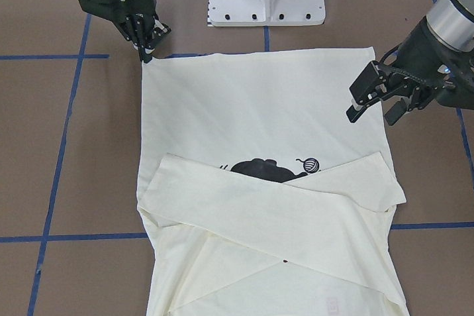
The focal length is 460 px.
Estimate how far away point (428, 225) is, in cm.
85.3
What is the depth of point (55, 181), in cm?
85.4
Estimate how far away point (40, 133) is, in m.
0.893
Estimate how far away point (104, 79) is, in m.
0.957
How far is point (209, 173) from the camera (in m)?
0.871
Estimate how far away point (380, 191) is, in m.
0.874
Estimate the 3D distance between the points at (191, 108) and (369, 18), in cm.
46.5
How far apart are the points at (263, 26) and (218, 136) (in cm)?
29.5
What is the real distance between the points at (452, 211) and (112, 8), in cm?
70.9
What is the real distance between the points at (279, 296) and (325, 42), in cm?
56.5
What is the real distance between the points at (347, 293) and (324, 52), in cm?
51.8
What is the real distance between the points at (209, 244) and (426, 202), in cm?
41.3
